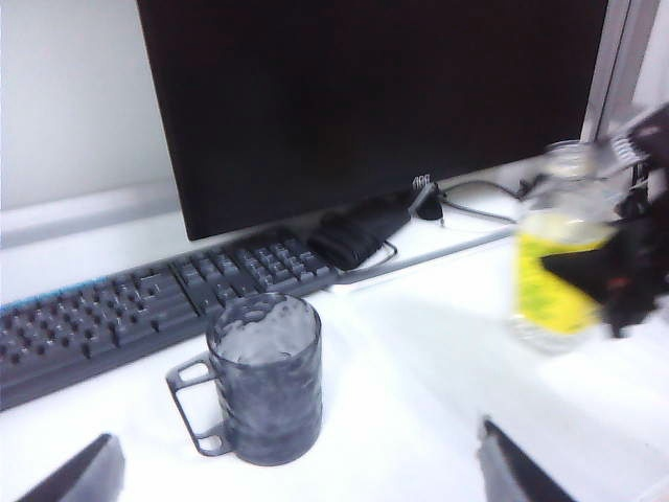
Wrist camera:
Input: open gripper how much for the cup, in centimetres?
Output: 10.0 centimeters
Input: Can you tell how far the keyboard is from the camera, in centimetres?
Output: 42.6 centimeters
